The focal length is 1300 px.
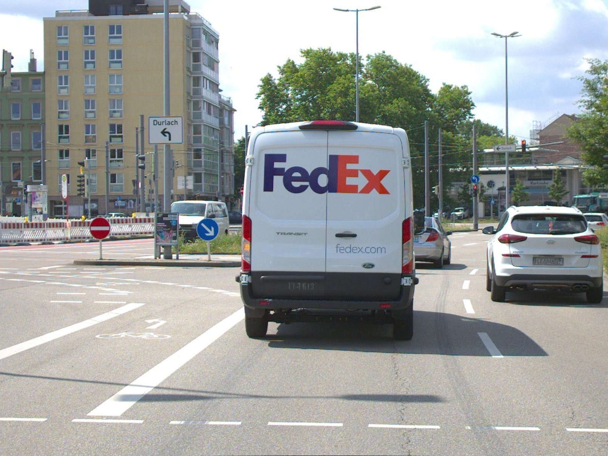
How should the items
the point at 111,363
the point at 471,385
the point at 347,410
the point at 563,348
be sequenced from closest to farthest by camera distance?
1. the point at 347,410
2. the point at 471,385
3. the point at 111,363
4. the point at 563,348

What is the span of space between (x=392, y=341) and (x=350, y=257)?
1.75 metres

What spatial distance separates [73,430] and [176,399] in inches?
65.6

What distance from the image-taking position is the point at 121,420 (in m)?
9.48

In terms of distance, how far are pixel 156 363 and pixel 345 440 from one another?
4.56 m

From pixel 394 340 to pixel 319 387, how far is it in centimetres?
442

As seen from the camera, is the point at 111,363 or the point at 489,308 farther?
the point at 489,308

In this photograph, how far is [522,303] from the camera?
2175cm

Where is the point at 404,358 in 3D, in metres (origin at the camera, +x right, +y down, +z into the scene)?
(1.06, 1.37, 13.75)

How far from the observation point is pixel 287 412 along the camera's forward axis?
32.5 ft

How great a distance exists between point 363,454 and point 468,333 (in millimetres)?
8628

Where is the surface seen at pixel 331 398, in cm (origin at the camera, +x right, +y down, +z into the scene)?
(23, 139, 1070)

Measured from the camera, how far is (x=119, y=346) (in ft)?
47.7

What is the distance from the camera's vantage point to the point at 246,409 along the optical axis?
33.1 feet

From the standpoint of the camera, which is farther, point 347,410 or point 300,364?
point 300,364

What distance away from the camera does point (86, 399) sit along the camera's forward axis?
34.3 feet

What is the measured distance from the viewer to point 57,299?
20.7 meters

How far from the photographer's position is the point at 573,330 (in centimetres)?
1729

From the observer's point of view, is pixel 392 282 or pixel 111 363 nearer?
pixel 111 363

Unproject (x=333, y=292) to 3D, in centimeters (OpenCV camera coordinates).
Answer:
(32, 69, 1416)

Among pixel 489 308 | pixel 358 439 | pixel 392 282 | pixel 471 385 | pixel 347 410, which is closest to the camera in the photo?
pixel 358 439

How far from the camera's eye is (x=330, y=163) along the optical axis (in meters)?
14.2

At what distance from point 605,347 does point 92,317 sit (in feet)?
23.3
